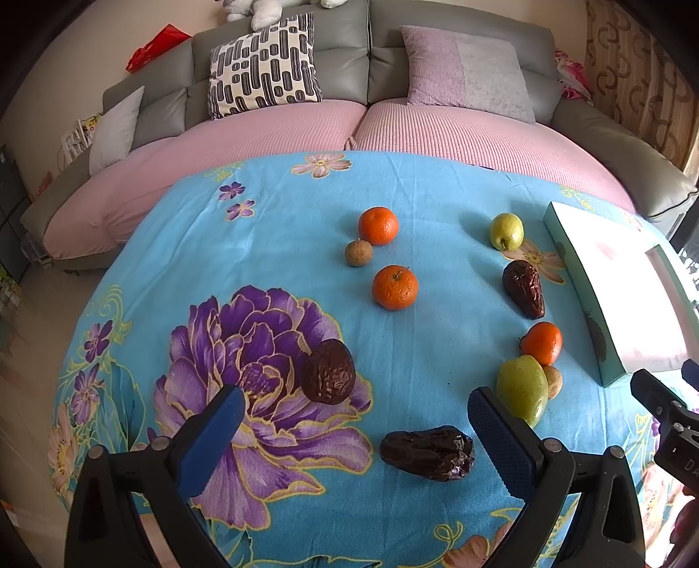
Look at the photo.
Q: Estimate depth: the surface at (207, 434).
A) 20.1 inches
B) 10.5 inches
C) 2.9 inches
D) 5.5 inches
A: C
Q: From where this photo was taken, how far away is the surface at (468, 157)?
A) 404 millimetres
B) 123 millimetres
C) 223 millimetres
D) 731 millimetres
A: A
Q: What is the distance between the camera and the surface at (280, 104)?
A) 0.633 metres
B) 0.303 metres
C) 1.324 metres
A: A
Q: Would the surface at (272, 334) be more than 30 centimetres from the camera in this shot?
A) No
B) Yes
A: A
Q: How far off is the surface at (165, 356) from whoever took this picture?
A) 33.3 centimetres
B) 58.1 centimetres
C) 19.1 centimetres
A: C
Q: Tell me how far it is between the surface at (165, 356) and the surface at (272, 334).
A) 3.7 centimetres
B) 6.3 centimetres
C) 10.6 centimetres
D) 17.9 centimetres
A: C
